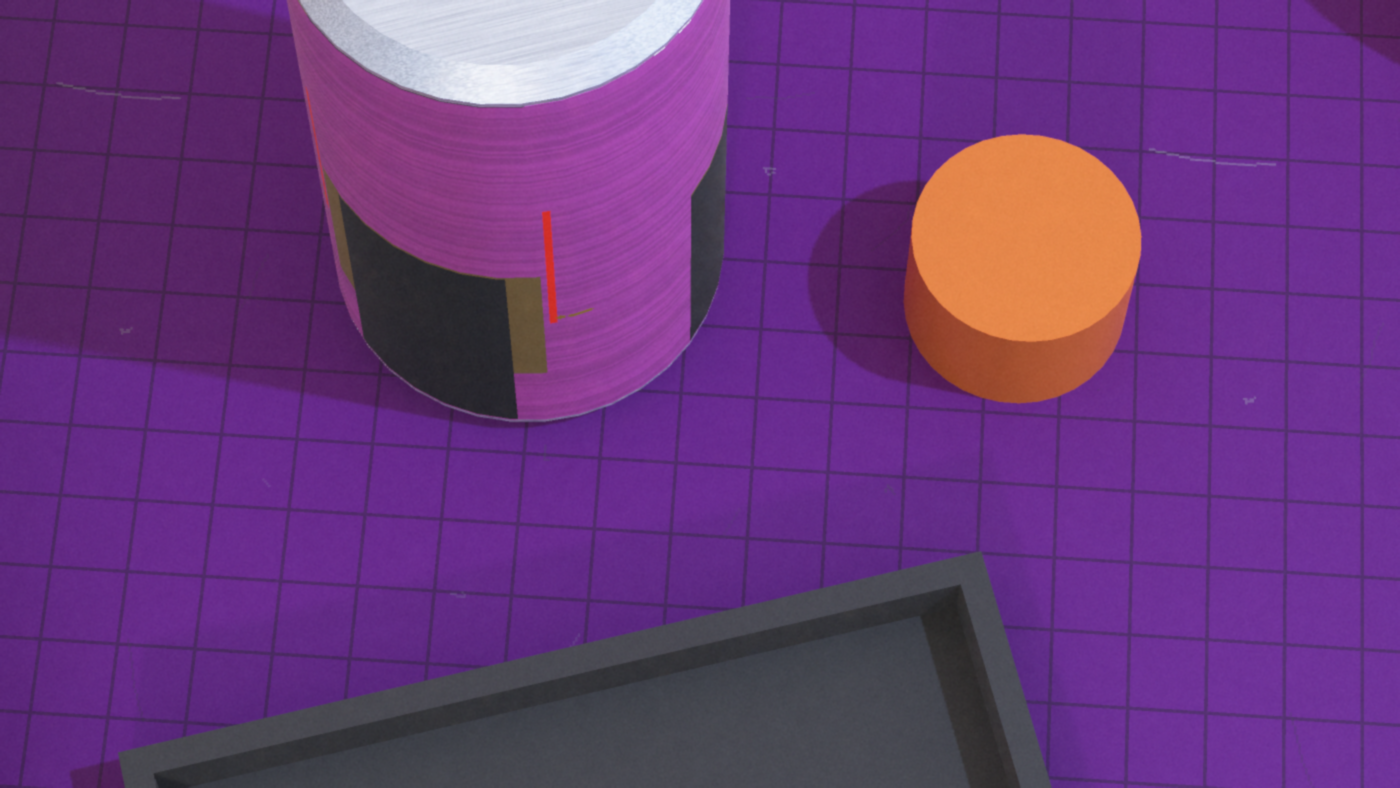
**Question:** Quick sanity check: the cylinder seen at (1020,268) more than 400 mm out from the camera? Yes or no?
**Answer:** yes

**Question:** What's the straight distance from the cylinder seen at (1020,268) over to the spot at pixel (302,178)? No need to be exact.
**Answer:** approximately 127 mm

**Question:** I'd like the distance from the camera to the spot at pixel (213,631). No need to be exact.
**Answer:** approximately 651 mm

